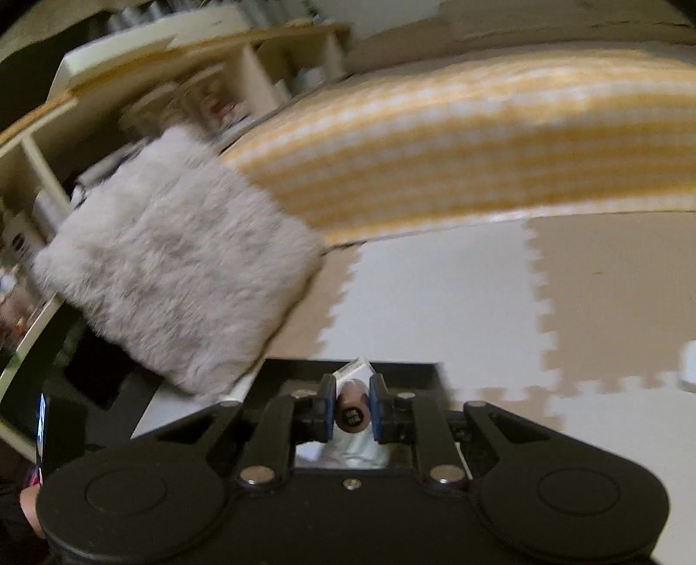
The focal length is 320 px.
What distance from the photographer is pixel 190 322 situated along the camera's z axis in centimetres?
39.0

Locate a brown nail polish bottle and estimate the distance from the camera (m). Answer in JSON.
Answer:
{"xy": [351, 413], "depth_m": 0.119}

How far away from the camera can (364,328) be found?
16.59 inches

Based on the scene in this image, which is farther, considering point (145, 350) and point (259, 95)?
point (259, 95)

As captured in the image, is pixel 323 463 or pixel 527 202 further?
pixel 527 202

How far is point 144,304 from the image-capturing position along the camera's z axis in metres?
0.358

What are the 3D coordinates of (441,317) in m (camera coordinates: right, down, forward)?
(0.103, 0.020, 0.379)

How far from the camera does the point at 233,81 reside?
2.445 feet

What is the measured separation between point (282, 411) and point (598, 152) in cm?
46.7

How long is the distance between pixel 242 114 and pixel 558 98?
32.32 inches

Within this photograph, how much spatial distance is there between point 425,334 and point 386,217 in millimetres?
248

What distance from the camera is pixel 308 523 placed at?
0.144 ft

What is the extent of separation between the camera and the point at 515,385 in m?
0.277

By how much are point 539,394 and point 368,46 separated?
155.6 centimetres

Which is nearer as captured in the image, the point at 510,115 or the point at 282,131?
the point at 510,115

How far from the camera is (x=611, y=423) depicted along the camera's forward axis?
0.201 m

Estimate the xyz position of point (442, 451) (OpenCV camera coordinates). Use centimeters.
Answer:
(1.9, 3.3, 6.3)

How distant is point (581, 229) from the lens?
37.1cm
